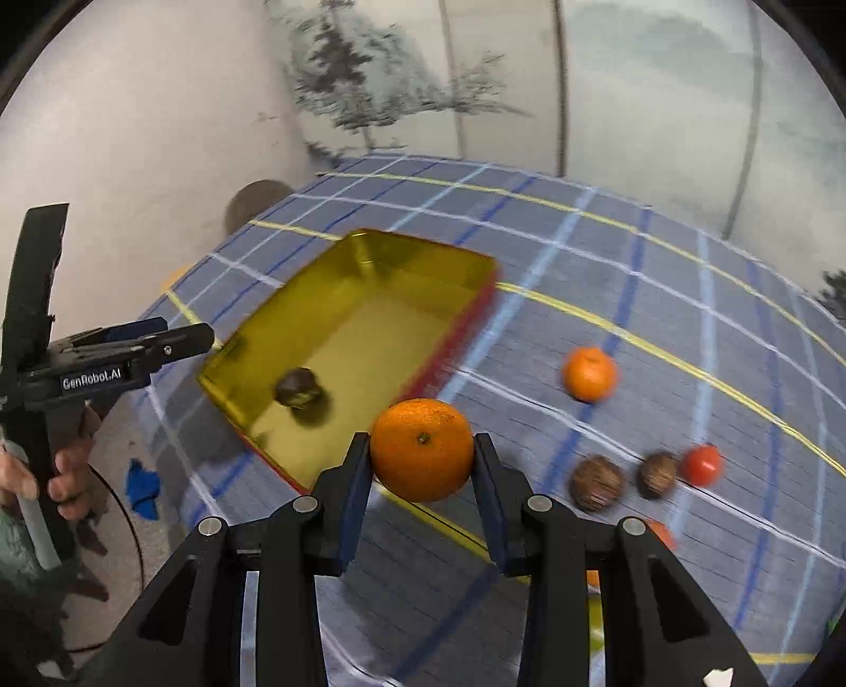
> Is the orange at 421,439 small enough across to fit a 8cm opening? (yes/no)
Yes.
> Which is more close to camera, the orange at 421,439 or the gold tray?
The closer one is the orange.
